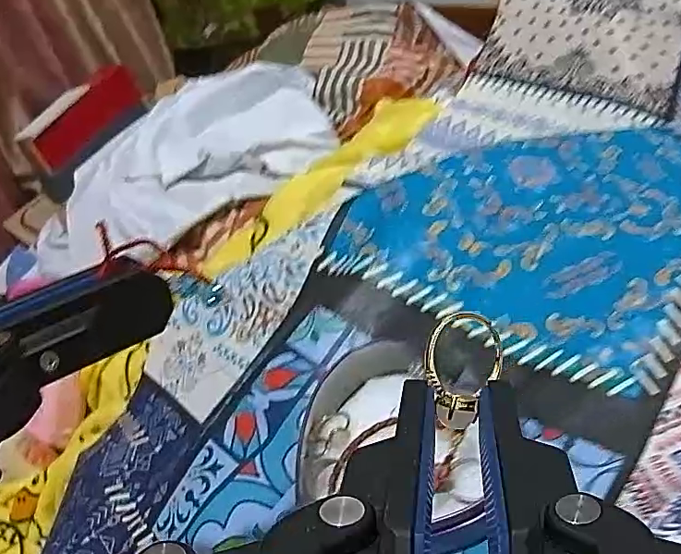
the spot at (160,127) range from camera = 84 cm.
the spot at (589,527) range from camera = 7 cm.
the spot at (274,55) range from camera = 110 cm.
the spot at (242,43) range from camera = 152 cm.
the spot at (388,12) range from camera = 100 cm.
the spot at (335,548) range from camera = 7 cm.
